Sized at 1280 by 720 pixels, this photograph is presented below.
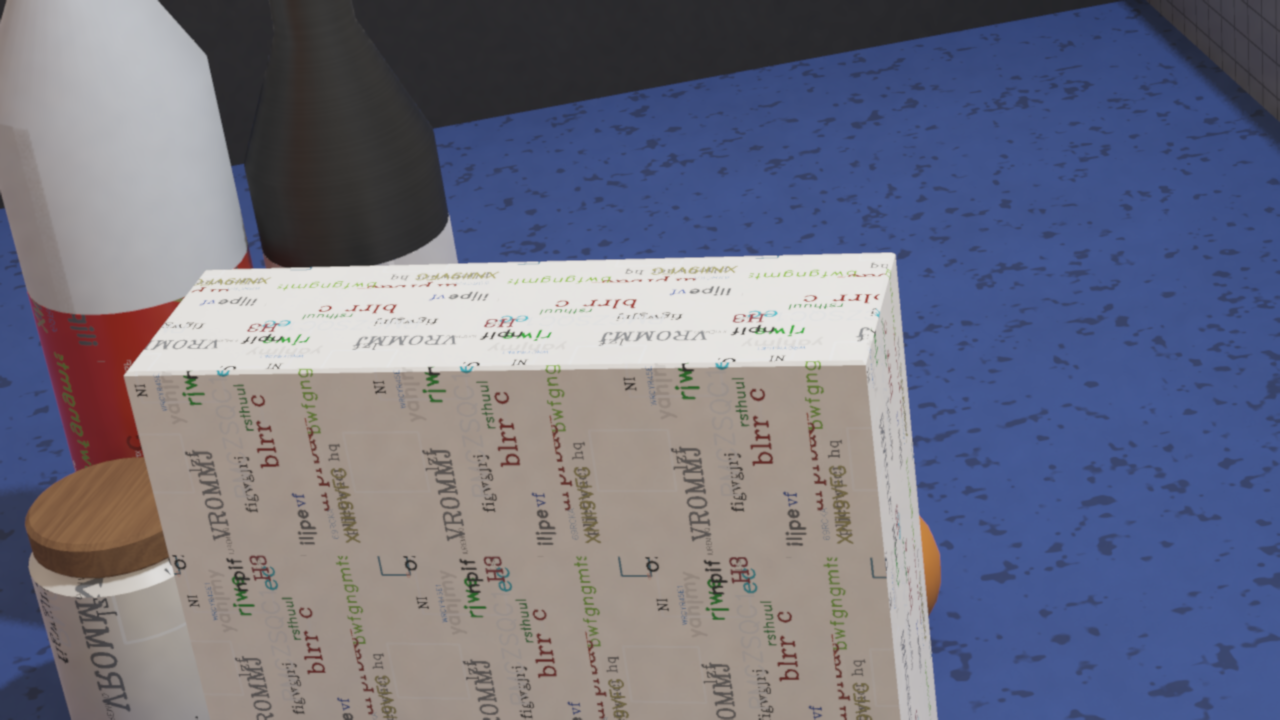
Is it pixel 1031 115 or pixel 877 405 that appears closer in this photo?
pixel 877 405

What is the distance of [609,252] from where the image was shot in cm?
133.4

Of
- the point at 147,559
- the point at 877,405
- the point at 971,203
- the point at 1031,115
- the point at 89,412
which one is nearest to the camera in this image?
the point at 877,405

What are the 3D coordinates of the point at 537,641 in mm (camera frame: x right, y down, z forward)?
(-25, 68, 621)

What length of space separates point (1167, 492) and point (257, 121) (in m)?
0.400

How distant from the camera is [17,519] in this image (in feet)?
3.814

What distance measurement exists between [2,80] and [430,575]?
0.413m

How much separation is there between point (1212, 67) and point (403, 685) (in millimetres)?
932

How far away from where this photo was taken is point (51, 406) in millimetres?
1259

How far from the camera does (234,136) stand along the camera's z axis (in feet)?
4.917

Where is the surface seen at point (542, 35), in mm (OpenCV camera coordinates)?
(-57, -191, 1504)

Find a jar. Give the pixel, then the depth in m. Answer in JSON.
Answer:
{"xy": [112, 597], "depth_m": 0.937}

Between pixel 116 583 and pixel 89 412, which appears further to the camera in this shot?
pixel 89 412

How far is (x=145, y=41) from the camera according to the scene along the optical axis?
95.1cm

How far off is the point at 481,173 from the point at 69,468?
0.344m

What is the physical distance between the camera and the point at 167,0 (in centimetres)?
145.6

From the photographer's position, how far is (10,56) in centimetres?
94.8

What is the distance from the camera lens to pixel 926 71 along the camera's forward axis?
58.99 inches
